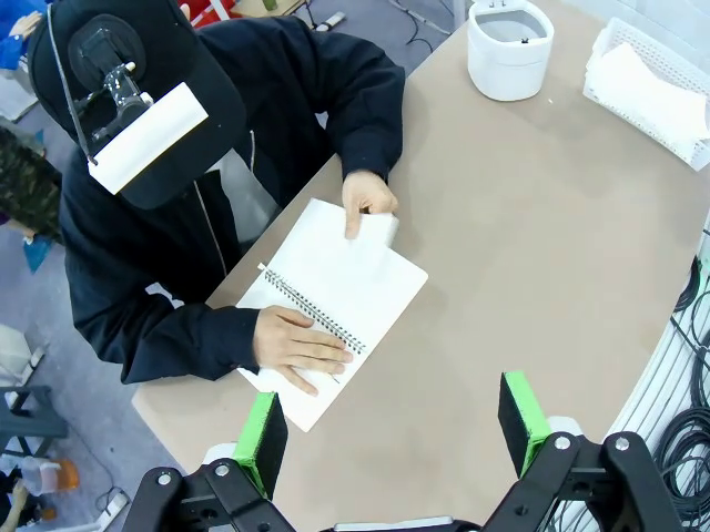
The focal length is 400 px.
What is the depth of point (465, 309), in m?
0.536
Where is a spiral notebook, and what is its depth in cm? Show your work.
Pixel: (353, 285)
Endpoints: (269, 262), (376, 345)
Apparent size = √((376 - 269)² + (345 - 262)²) = 135 px
Actual size ≈ 20.6 cm
Distance from the camera = focal length · actual size / apparent size = 400 · 20.6 / 135 = 61.0 cm
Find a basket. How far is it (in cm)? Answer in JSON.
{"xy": [673, 69], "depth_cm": 53.5}
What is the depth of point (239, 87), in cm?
51.6
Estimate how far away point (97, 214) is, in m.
0.484
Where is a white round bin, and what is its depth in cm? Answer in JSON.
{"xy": [504, 52], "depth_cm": 51.6}
